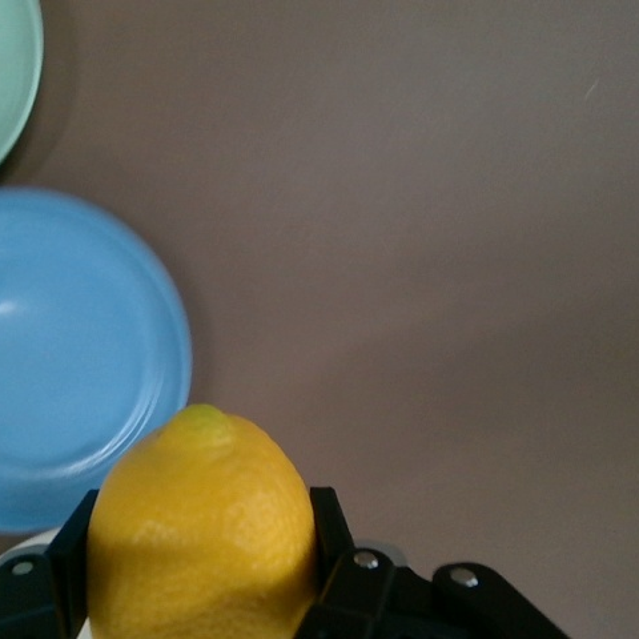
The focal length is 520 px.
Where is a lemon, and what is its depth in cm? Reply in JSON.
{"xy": [201, 539], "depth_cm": 11.1}
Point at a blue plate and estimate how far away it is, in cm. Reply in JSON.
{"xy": [15, 340], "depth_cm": 30.7}
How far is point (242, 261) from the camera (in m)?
0.32
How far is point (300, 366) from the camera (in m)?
0.33
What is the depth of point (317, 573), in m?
0.12
